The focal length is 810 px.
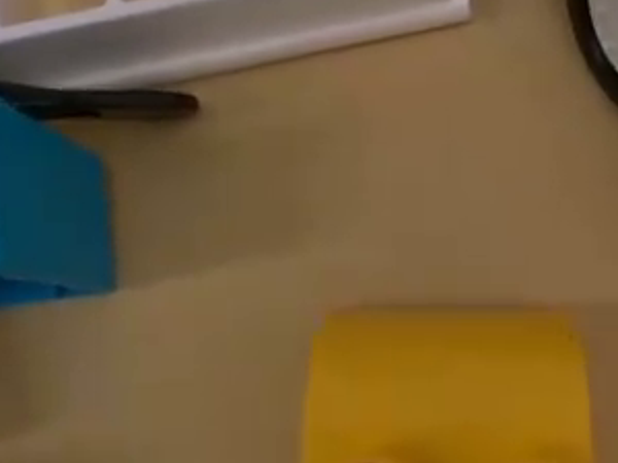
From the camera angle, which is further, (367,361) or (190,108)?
(190,108)

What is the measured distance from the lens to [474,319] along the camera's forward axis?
0.096 meters

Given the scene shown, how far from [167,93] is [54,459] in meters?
0.053

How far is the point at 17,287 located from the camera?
11.7 cm

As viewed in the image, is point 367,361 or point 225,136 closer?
point 367,361

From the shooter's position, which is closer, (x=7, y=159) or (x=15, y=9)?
(x=7, y=159)

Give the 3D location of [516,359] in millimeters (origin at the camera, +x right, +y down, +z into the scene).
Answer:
(23, 14, 88)

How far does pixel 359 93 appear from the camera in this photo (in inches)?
4.82

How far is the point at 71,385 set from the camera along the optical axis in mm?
116

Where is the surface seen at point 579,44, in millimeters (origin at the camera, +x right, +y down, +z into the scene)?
(39, -27, 116)

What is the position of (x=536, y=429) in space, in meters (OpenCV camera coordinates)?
(0.024, 0.021, 0.082)

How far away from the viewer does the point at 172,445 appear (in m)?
0.112

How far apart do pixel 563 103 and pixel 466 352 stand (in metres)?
0.047

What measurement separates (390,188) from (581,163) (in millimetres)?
28

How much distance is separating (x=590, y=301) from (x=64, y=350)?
7.4 centimetres

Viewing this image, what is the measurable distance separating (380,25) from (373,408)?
6.0 cm

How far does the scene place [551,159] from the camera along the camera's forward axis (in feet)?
0.378

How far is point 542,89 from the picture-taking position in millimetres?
118

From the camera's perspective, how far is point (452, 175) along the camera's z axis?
117 mm

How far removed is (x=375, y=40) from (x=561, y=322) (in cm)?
5.3

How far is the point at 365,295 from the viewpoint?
0.114m
